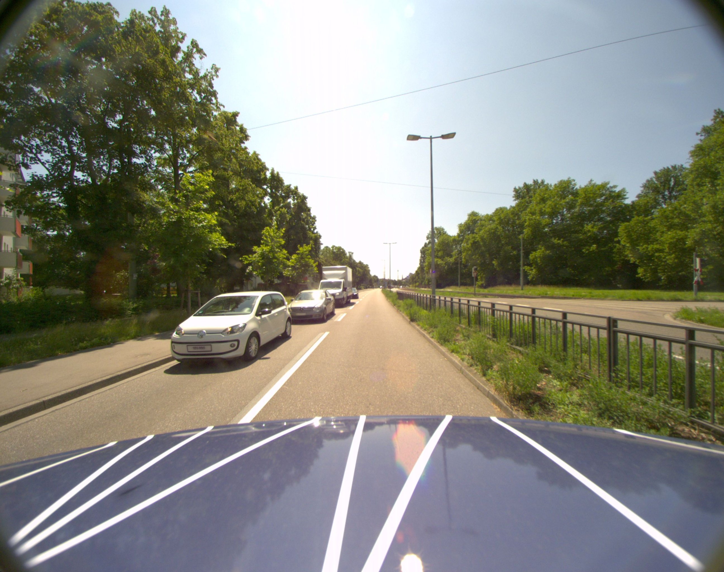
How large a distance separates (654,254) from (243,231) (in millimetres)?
49428

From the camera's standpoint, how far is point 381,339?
7.87m

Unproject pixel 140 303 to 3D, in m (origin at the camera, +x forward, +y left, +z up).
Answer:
(13.23, 11.60, -0.75)

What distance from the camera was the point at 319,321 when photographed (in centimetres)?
1090

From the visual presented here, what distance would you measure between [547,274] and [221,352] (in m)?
63.1

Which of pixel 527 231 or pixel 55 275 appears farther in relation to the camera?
pixel 527 231

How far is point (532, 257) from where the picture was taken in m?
53.5

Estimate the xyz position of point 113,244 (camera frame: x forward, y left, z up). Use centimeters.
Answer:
(1177, 1158, 204)

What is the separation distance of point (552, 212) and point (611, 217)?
10095 mm

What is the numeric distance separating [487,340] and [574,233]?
6097cm

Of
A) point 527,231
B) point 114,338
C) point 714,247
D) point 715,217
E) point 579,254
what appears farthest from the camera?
point 527,231

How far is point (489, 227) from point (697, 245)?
114 feet

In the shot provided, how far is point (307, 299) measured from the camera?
42.8 feet

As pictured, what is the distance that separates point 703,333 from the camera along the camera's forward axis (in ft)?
28.1

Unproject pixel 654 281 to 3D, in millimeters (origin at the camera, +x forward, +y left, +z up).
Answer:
(43347, -49700, 1185)

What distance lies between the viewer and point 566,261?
5595 cm

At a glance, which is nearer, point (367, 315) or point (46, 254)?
point (367, 315)

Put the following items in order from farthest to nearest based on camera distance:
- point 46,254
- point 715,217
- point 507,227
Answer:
point 507,227 → point 46,254 → point 715,217

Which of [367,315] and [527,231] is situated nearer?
[367,315]

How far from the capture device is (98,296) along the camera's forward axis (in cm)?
1119

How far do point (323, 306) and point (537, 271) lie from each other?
57.1 meters

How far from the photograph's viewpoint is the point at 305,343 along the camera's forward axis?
7.61 meters

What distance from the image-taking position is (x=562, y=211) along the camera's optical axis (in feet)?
179
